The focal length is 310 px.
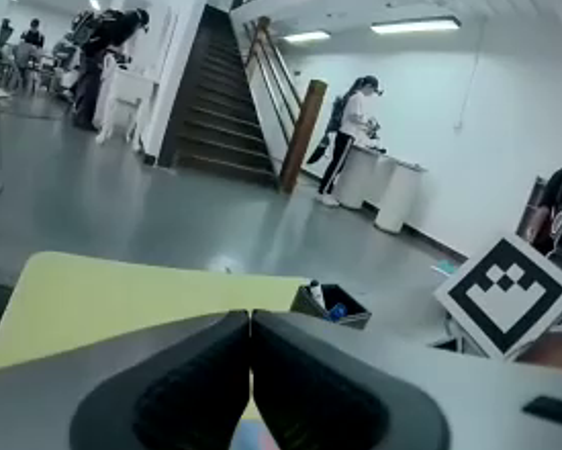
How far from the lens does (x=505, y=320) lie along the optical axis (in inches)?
6.60

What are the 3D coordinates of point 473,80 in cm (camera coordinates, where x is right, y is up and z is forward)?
(209.4, 143.6, 282.2)

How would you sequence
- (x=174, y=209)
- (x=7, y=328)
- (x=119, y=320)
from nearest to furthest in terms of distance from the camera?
(x=7, y=328) < (x=119, y=320) < (x=174, y=209)

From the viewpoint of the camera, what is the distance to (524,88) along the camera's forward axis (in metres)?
2.436

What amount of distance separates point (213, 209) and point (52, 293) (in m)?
1.806

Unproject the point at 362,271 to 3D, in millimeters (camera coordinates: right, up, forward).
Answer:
(553, -318, 2124)

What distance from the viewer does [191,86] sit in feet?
7.983

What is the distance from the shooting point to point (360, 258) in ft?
7.534

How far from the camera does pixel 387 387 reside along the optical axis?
6.8 centimetres

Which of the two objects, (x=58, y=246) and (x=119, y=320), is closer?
(x=119, y=320)

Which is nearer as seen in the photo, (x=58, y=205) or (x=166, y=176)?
(x=58, y=205)

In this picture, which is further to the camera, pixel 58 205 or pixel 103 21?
pixel 103 21

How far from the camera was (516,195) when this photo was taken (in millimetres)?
2562

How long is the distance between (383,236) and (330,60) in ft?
9.694

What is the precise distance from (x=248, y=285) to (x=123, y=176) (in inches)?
72.85

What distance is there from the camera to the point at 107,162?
2182 mm

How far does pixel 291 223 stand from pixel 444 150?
1.944 m

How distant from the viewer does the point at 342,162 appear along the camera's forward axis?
11.368ft

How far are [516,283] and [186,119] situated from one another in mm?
3212

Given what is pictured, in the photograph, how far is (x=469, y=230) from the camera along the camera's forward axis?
2.906 m

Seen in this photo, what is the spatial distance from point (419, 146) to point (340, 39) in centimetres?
223.1

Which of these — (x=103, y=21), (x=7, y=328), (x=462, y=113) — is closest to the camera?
(x=7, y=328)

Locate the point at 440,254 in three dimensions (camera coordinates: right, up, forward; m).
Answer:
(1.619, -0.339, 3.072)
